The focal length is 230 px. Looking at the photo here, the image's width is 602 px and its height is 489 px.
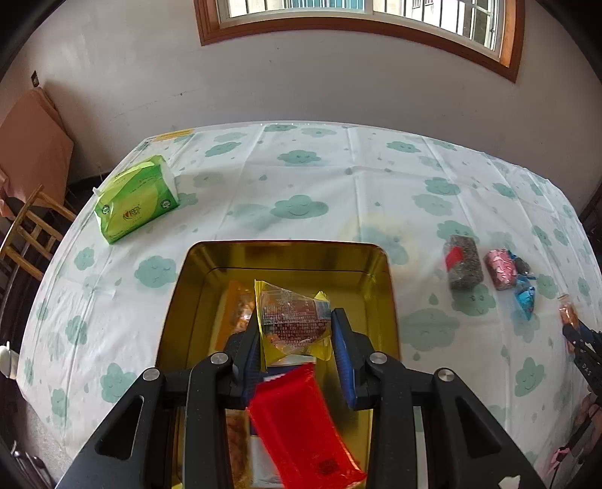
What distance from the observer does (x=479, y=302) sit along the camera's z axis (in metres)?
0.20

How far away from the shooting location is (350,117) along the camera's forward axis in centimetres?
95.2

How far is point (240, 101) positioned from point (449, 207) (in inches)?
43.04

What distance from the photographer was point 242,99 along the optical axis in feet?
3.07

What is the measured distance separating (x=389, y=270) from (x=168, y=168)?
36.2cm

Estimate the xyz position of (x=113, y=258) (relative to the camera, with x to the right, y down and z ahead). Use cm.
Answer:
(-27.1, 0.4, 25.8)

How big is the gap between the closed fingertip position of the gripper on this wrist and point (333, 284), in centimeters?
10.1

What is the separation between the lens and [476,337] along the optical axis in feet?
0.59

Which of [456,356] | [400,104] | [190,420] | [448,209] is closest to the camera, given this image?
[190,420]

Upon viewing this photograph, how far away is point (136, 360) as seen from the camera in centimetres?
18.2

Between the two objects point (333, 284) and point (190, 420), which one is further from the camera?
point (333, 284)

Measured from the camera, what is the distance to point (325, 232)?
0.26 metres

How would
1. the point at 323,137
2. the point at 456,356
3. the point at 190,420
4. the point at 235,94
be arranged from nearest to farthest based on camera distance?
1. the point at 190,420
2. the point at 456,356
3. the point at 323,137
4. the point at 235,94

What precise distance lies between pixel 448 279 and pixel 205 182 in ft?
1.19

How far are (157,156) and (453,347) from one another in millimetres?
470

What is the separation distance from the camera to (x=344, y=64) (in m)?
0.74

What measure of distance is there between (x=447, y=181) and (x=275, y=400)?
15.25 inches

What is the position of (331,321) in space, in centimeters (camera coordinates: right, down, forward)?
(1.6, 3.3, 11.1)

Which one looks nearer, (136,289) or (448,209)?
(136,289)

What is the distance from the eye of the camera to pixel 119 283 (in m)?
0.23

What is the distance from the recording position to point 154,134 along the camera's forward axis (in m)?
1.11

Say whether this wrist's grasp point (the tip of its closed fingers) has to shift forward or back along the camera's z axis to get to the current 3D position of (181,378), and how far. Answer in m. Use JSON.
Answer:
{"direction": "back", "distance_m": 0.063}

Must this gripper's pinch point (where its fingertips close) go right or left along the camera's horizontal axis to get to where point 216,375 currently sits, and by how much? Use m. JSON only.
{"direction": "left", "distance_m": 0.028}

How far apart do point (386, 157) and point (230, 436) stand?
42.7cm

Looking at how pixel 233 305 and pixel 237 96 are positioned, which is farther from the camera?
pixel 237 96

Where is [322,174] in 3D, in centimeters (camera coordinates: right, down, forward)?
(3.3, -11.9, 32.5)

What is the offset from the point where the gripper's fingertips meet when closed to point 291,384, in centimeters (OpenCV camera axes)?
(-0.6, 5.8, 1.9)
